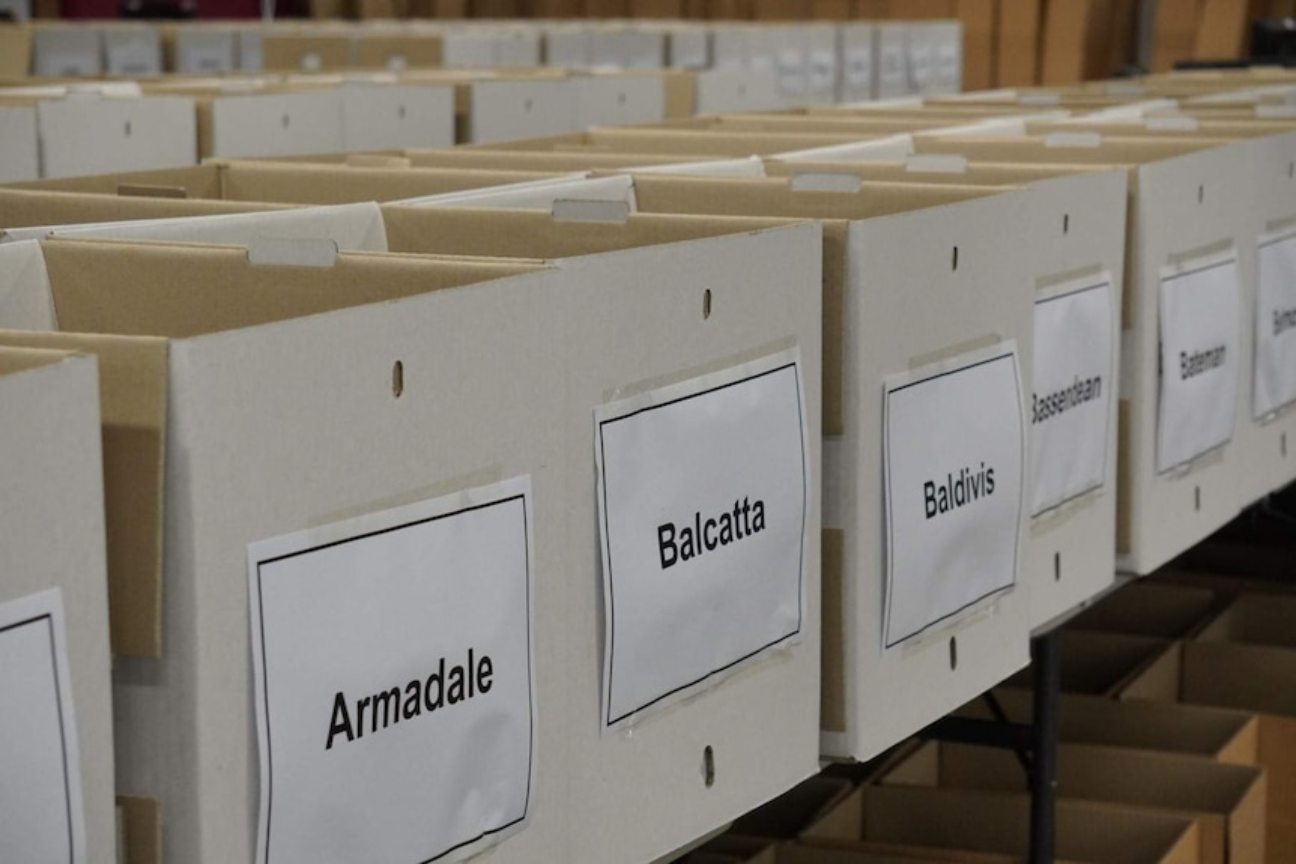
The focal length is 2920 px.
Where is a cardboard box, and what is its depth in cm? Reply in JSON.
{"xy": [1152, 256], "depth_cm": 257.9}
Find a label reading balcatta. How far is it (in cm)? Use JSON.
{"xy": [699, 531], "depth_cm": 199.8}
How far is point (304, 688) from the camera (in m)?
1.73
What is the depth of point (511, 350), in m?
1.85
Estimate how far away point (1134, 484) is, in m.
2.59
